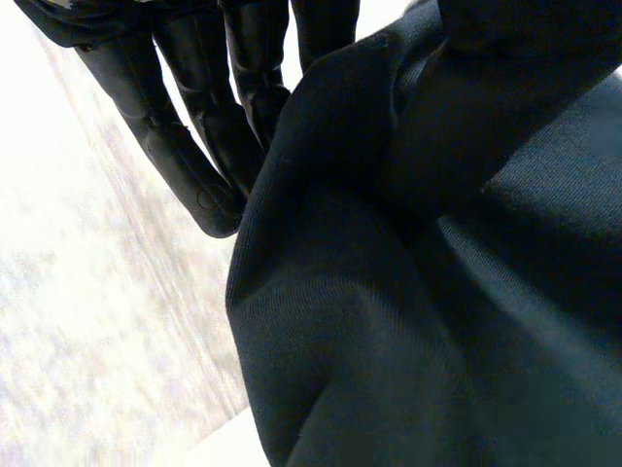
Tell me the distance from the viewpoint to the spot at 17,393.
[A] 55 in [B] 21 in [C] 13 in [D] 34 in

[B]

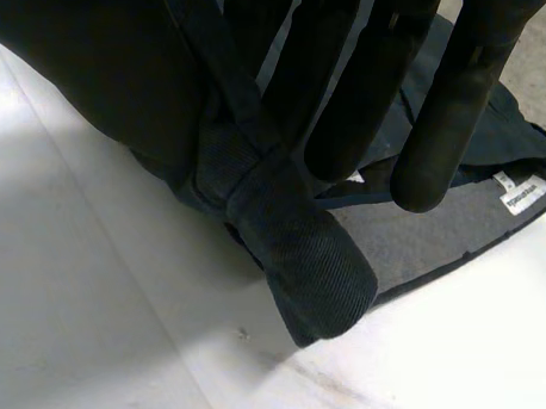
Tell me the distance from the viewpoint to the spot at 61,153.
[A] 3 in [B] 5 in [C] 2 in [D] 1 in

[B]

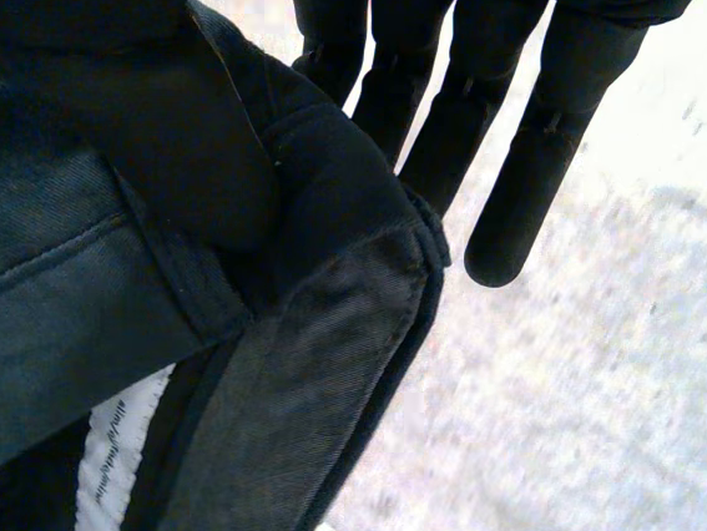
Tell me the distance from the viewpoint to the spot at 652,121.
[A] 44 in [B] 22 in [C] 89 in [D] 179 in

[B]

